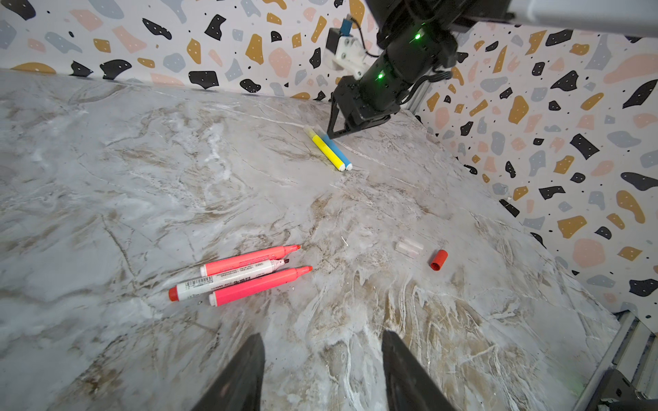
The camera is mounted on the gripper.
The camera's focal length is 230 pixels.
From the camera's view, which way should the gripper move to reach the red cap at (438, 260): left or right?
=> right
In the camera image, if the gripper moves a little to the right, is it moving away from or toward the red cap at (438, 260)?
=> toward
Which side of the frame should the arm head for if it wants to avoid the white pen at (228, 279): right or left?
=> right
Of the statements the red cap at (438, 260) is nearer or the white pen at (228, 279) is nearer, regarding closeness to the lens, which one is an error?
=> the red cap is nearer
